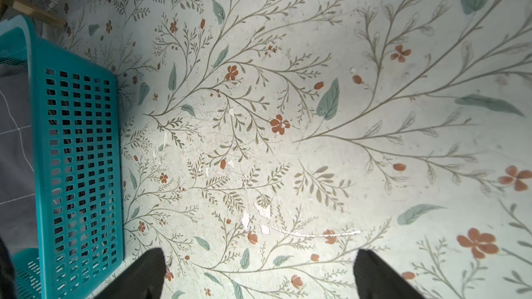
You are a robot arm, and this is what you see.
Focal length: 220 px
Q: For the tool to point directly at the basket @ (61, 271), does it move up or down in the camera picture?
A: Down
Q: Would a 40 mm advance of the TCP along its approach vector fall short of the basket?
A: Yep
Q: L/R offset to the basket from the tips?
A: Left by 229 mm
